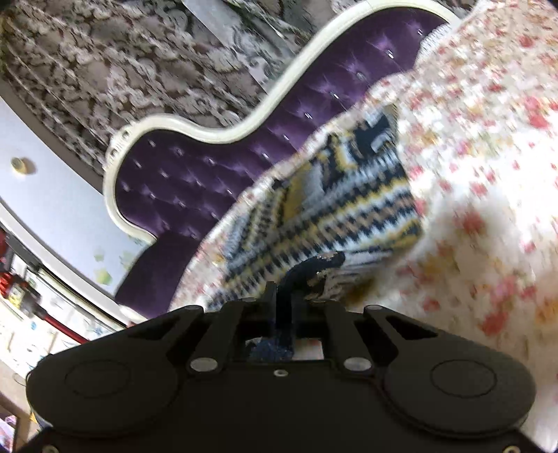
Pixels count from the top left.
Operator: Do you have the knit garment in sight? (Y/N)
Robot: Y.
Operator: Which one is closer up, point column 266, row 243 or point column 249, row 125? Answer in a sentence.
Robot: Between point column 249, row 125 and point column 266, row 243, the nearer to the camera turns out to be point column 266, row 243.
Operator: Can you tell me which is farther away, point column 124, row 293 or point column 69, row 144? Answer in a sentence.
Robot: Checking point column 124, row 293 against point column 69, row 144, the farther from the camera turns out to be point column 69, row 144.
Operator: Locate a headboard and estimate the distance from the camera (cm). Answer 'not visible' if you can't see it.
Robot: column 181, row 181, 83.1 cm
